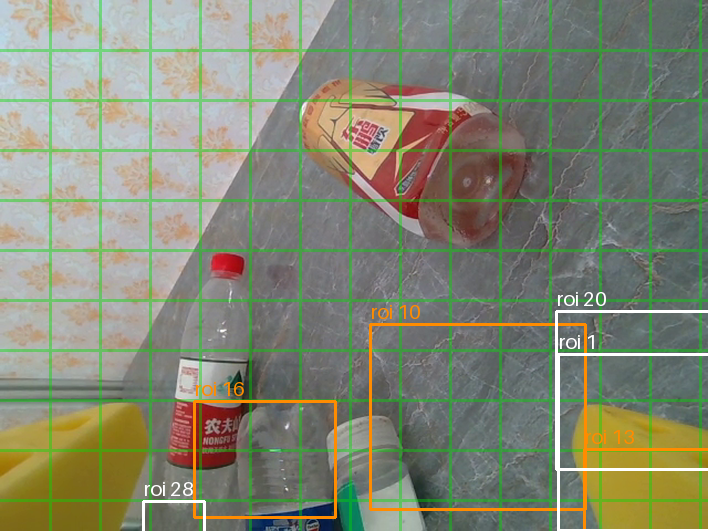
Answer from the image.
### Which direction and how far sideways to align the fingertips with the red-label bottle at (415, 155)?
right by 2.7 cm

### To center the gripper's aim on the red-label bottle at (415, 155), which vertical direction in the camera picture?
up

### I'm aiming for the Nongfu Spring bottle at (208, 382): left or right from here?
left

